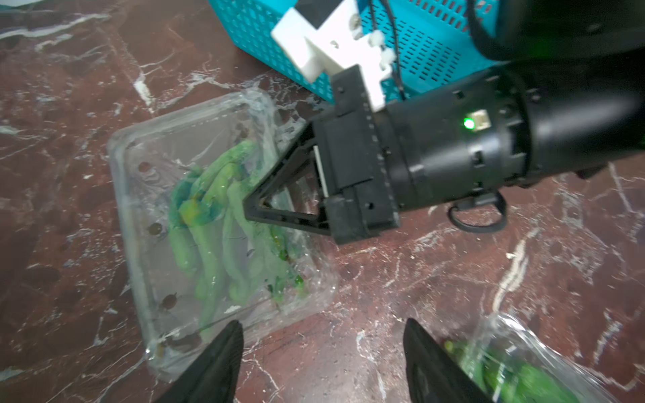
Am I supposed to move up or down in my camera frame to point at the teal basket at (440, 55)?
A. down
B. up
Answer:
B
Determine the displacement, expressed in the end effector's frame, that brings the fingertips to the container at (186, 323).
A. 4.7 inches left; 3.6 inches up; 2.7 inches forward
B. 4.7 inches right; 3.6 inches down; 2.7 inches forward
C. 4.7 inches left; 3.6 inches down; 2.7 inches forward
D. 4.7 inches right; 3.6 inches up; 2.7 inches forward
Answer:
C
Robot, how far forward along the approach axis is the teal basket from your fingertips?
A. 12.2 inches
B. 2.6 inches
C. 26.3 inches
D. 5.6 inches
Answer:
A
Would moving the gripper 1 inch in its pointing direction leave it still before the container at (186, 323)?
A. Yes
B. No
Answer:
A
